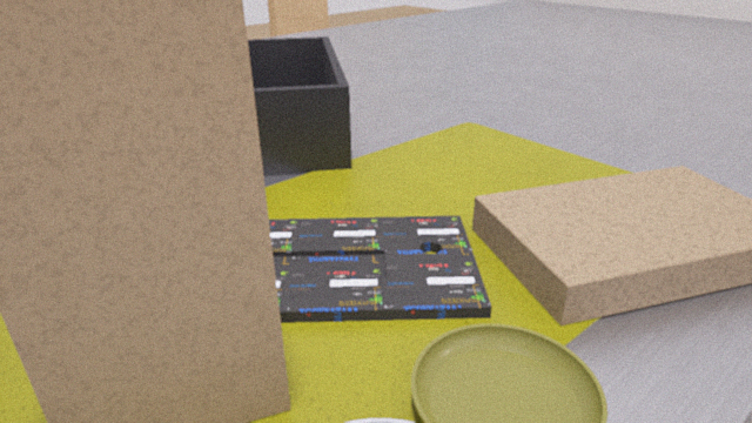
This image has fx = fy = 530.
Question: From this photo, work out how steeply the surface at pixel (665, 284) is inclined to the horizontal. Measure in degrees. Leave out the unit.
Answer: 90

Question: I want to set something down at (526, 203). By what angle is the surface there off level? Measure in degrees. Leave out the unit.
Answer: 0

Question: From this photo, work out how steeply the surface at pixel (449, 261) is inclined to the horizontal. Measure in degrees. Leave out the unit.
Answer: 0

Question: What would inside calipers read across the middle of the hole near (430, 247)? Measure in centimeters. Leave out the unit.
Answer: 1.6

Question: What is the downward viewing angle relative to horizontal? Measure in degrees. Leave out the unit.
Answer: 28

